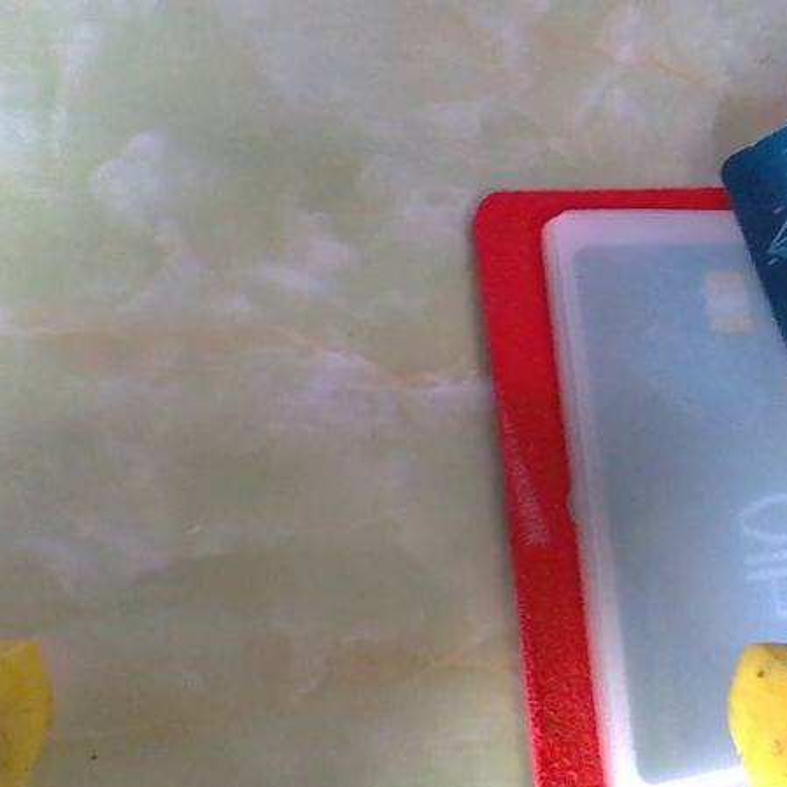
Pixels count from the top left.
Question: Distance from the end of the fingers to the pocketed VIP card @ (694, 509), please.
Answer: That's about 5.5cm.

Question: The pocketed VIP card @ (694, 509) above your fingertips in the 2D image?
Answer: Yes.

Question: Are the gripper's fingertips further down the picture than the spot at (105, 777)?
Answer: No.

